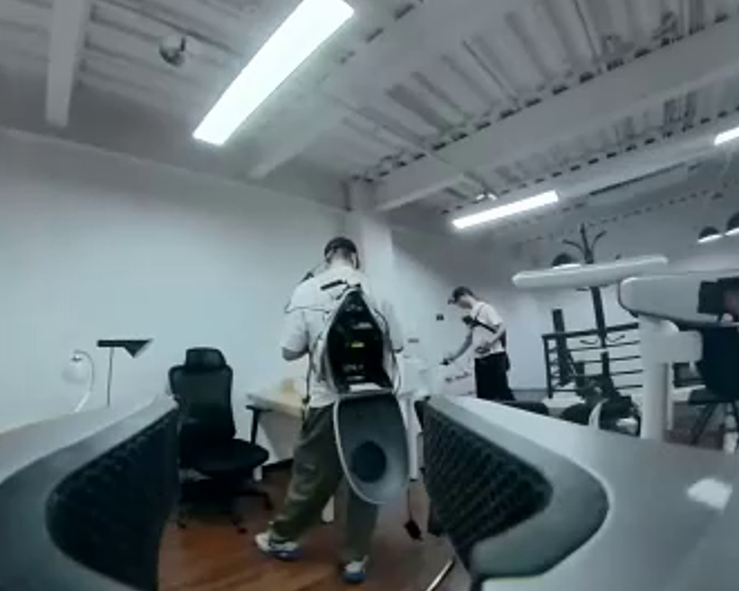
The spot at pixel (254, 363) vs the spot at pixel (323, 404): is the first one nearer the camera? No
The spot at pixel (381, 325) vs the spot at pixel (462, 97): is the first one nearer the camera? Yes
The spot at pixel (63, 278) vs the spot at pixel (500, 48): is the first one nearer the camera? Yes
